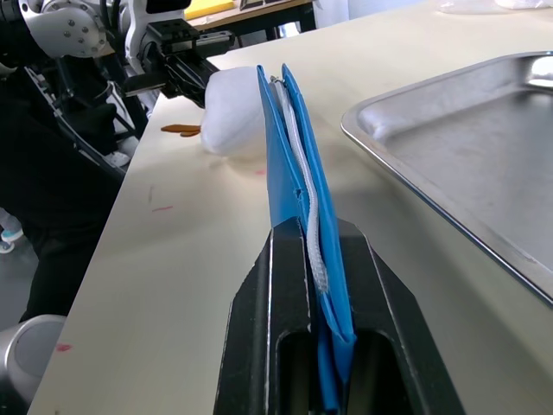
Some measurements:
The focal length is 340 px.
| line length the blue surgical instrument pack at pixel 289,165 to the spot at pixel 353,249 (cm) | 3.7 |
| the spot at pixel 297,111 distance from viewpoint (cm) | 11.4 |
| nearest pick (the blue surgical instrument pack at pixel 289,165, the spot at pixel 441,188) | blue surgical instrument pack at pixel 289,165 |
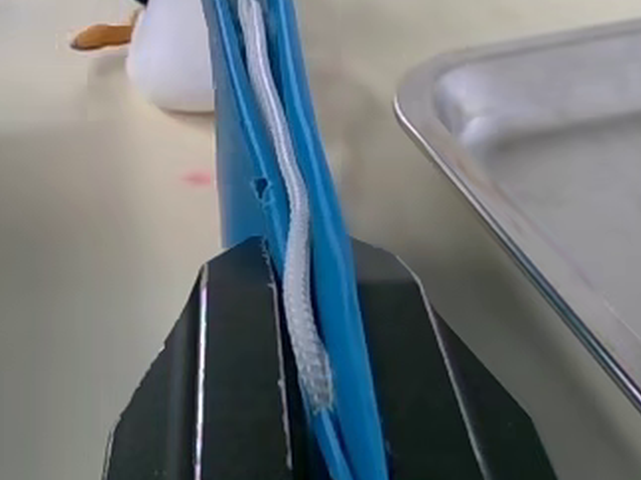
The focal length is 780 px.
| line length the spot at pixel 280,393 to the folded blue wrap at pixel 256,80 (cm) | 5.6 |
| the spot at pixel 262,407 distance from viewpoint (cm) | 6.3 |
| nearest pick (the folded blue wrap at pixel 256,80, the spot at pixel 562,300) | folded blue wrap at pixel 256,80 |
